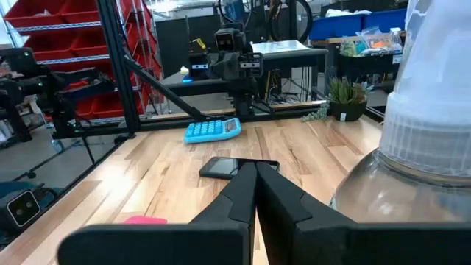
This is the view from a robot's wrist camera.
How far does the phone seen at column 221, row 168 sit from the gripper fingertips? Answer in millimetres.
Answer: Looks like 386 mm.
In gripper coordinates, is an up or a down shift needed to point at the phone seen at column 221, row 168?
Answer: You'd move down.
